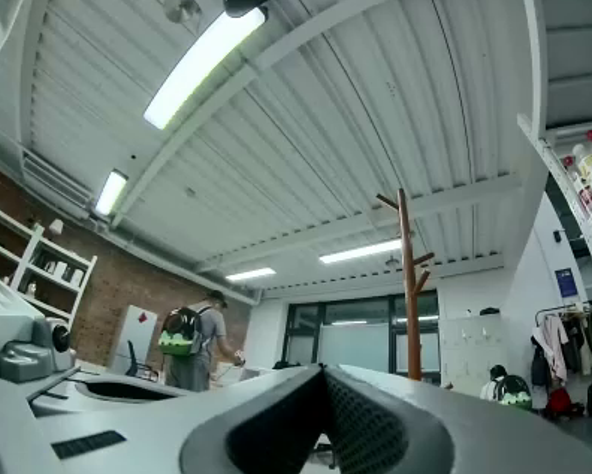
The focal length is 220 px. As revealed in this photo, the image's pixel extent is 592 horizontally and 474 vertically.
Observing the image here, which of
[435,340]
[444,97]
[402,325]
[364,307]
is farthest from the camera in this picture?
[364,307]

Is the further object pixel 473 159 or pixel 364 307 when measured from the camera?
pixel 364 307

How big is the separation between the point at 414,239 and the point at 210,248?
362.1 cm

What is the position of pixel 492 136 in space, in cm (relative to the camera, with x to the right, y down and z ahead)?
(174.4, -95.2, 153.4)

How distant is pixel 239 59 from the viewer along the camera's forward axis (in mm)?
1474

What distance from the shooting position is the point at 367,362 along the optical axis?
381.4 centimetres

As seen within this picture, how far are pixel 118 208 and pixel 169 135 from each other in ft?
6.553

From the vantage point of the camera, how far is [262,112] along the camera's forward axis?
1.890 metres

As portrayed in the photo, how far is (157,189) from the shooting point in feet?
9.680

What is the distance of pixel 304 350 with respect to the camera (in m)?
4.583

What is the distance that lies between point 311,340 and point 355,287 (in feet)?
4.931

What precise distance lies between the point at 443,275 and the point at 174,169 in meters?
4.390

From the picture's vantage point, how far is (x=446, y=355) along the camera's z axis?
2.501 metres

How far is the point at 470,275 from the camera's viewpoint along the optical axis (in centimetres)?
315.2

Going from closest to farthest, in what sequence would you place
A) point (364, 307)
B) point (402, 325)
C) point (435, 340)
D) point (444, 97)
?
point (444, 97) < point (435, 340) < point (402, 325) < point (364, 307)

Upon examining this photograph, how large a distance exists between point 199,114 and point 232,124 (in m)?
0.371

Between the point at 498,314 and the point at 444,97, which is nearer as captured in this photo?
the point at 444,97

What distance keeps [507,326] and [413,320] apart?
3503 mm

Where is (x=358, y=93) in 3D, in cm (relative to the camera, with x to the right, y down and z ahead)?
(46.5, -114.7, 160.1)

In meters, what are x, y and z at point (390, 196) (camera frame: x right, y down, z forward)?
(1.085, -0.478, 2.457)

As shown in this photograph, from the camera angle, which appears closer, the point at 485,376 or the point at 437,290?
the point at 485,376

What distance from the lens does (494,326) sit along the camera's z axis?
2.275 metres

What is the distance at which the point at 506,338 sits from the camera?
6.941 ft
